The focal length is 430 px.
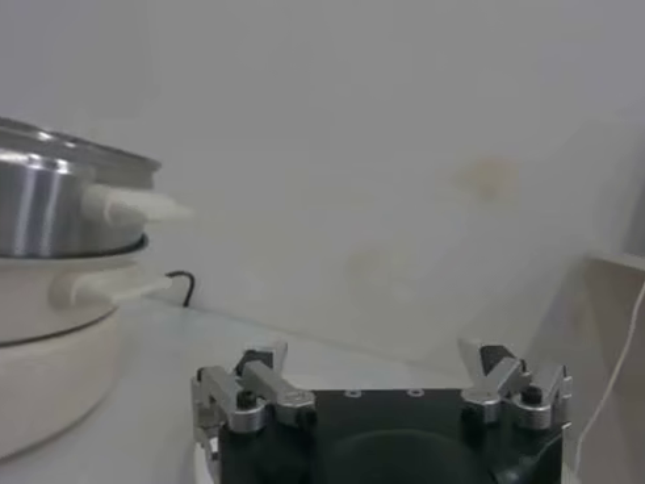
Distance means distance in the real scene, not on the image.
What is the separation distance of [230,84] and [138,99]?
145 mm

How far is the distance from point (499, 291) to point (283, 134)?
43.8 cm

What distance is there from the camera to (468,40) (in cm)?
67.6

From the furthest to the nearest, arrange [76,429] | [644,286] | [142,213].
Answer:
[644,286] > [76,429] > [142,213]

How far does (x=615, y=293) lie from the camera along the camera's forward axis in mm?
660

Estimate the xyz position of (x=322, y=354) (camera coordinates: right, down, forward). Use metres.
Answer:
(0.001, 0.168, 0.646)

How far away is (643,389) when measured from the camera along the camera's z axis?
1.744 ft

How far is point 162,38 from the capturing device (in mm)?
692

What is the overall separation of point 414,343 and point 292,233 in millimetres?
273

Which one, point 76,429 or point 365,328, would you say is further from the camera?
point 365,328

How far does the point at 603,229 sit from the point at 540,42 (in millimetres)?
323

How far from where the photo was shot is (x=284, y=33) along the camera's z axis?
2.250ft

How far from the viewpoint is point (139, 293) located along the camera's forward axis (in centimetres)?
32.0

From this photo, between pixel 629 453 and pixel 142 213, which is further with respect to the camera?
pixel 629 453

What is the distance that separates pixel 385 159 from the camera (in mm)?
692

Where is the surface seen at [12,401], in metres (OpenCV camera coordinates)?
(-0.201, 0.104, 0.292)

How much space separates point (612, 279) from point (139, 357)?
690 millimetres

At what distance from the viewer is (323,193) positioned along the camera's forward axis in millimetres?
699

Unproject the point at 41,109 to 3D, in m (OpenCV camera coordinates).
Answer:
(-0.435, -0.204, 0.704)

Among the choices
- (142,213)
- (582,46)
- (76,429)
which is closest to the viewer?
(142,213)

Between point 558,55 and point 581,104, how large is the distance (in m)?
0.086

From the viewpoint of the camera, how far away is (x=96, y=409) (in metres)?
0.389

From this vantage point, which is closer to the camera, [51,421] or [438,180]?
[51,421]
